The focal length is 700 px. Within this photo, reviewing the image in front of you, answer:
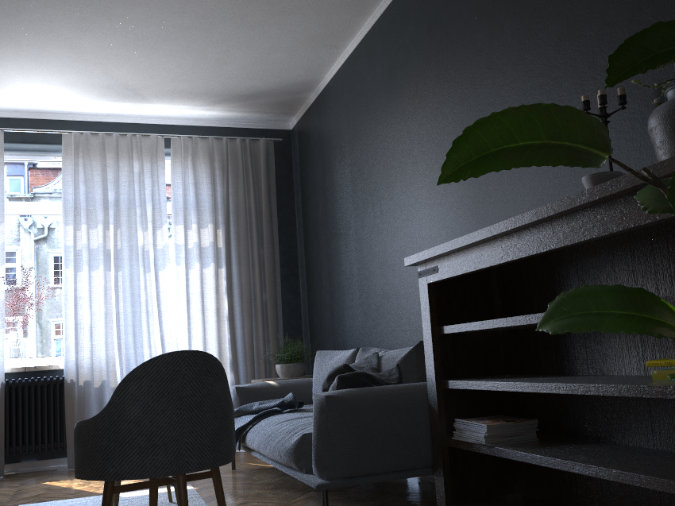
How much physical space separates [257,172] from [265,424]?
2.97 m

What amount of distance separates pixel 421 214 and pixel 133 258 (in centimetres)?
290

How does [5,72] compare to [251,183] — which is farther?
[251,183]

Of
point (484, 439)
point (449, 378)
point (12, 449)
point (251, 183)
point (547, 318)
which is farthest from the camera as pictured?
point (251, 183)

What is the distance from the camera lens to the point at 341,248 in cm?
549

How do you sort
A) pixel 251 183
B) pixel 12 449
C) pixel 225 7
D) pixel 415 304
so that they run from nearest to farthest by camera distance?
pixel 415 304 → pixel 225 7 → pixel 12 449 → pixel 251 183

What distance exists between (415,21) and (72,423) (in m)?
4.05

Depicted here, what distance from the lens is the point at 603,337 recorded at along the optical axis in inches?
101

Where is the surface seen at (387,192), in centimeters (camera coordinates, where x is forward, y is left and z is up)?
(458, -33, 39)

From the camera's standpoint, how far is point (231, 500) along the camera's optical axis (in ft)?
12.7

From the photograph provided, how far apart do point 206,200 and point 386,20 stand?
2.50 metres

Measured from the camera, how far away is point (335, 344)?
5663 mm

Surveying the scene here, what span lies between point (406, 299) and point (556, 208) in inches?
89.0

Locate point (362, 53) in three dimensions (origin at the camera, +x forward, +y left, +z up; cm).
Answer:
(498, -18, 140)

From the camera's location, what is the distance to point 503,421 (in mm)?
2766

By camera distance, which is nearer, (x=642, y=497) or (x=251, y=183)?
(x=642, y=497)

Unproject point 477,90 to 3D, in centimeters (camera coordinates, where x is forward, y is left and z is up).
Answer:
(348, -69, 80)

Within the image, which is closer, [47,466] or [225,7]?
[225,7]

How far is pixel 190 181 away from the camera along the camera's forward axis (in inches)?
247

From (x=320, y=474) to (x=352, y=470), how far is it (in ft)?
0.47

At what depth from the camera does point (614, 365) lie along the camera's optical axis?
8.22 feet

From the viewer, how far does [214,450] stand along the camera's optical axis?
2.71 metres

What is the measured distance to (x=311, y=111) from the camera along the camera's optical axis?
6.19 metres
